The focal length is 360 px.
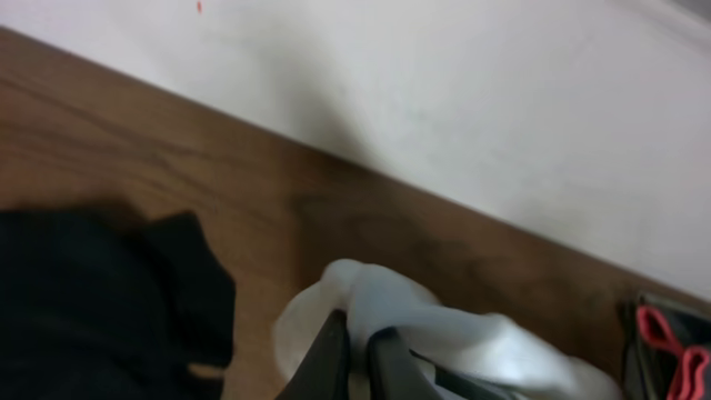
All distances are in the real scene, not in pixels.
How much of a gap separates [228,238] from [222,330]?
0.113 metres

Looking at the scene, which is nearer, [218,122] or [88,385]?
[88,385]

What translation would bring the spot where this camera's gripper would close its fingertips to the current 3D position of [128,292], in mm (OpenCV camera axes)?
(-227, 57, 259)

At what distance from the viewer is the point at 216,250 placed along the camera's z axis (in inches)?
17.87

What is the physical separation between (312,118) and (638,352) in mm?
634

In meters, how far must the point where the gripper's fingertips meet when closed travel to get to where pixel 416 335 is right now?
0.017

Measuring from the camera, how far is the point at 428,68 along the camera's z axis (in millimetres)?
395

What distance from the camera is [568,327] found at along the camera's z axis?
58.3 centimetres

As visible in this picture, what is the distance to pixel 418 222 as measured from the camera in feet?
1.873

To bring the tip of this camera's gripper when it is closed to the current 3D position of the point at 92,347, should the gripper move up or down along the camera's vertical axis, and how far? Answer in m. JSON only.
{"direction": "down", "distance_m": 0.102}

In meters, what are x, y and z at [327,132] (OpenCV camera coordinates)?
(-0.046, -0.100, 0.532)

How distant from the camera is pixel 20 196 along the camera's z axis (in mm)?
407

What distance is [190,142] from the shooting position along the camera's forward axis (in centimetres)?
50.1

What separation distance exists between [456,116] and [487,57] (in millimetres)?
91

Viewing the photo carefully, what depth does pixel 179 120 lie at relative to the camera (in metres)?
0.509

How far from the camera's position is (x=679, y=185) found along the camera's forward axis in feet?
1.520

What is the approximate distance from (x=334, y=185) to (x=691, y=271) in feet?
2.165

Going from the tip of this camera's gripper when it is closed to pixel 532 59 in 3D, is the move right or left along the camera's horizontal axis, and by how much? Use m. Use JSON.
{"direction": "right", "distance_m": 0.175}

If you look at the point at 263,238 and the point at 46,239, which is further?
the point at 263,238

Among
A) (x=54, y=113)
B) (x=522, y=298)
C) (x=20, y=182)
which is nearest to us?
(x=20, y=182)

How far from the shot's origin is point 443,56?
0.378 meters

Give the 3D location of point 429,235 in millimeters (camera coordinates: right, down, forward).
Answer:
(112, 54, 568)

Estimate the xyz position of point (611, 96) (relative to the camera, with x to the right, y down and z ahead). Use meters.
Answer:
(0.265, -0.110, 0.373)

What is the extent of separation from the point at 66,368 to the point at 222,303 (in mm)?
149

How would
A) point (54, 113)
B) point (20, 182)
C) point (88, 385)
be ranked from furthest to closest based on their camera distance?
point (54, 113), point (20, 182), point (88, 385)

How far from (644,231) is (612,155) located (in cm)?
21.6

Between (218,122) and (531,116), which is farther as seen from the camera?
(218,122)
